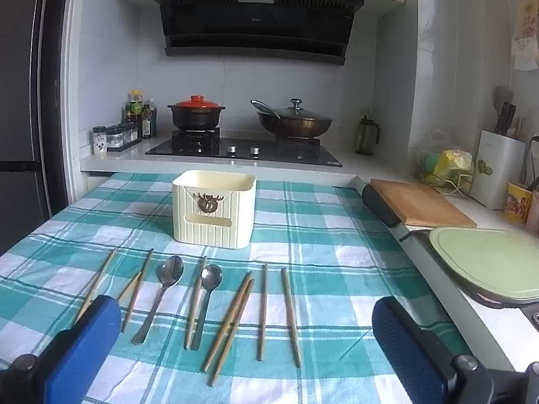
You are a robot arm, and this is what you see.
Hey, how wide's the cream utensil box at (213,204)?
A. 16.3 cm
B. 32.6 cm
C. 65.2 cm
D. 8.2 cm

A

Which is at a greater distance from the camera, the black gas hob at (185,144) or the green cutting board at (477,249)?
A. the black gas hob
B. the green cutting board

A

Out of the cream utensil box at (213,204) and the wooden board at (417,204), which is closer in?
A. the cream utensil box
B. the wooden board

A

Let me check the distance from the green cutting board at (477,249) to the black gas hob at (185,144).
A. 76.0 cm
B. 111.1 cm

B

